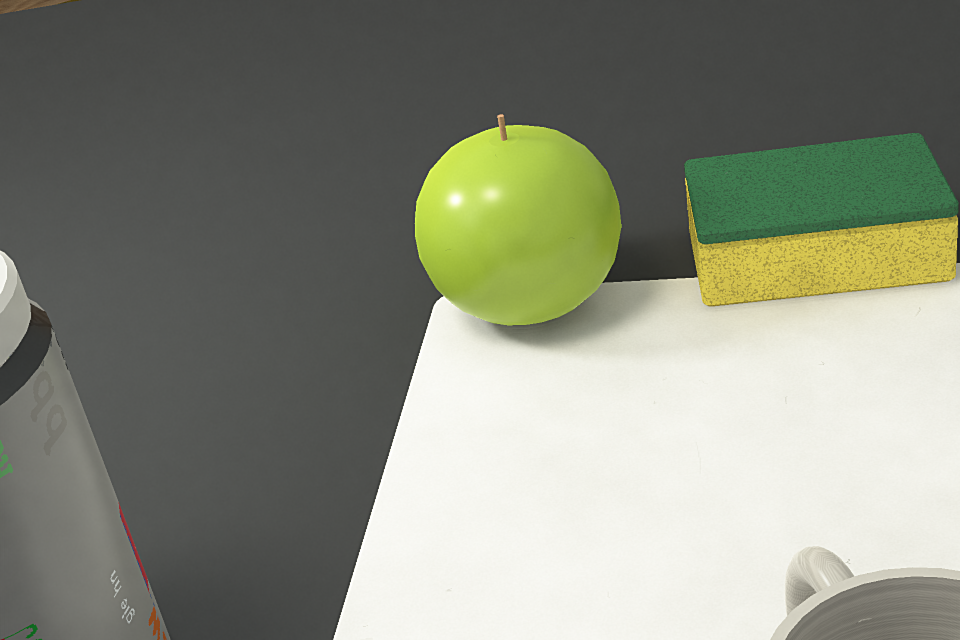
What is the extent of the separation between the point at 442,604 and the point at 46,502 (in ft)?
0.450

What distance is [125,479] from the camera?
20.87 inches

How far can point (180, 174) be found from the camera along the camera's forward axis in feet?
2.483

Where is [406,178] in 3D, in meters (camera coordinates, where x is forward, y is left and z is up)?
(0.711, 0.038, 0.072)

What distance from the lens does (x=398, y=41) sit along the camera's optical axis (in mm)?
876

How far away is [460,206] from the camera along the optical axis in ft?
1.751

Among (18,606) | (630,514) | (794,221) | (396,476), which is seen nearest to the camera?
(18,606)

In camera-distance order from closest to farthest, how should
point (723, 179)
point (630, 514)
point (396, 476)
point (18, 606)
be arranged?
point (18, 606)
point (630, 514)
point (396, 476)
point (723, 179)

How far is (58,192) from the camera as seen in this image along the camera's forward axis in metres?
0.761

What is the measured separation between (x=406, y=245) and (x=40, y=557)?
313mm

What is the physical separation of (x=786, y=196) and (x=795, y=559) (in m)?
0.241

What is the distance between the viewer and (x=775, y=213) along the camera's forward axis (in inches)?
21.65

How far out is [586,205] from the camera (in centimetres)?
53.6

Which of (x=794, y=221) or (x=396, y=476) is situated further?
(x=794, y=221)

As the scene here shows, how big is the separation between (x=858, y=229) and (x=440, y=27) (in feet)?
1.353

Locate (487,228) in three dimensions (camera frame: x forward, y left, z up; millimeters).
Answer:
(529, -3, 35)

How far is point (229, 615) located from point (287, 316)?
0.605ft

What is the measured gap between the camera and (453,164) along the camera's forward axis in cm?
54.6

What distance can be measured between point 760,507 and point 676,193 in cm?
22.9

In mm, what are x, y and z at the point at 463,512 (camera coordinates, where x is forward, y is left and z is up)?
(482, 6, -67)

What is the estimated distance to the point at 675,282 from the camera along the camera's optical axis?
0.586 m

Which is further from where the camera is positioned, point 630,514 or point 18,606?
point 630,514

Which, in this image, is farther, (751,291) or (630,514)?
(751,291)
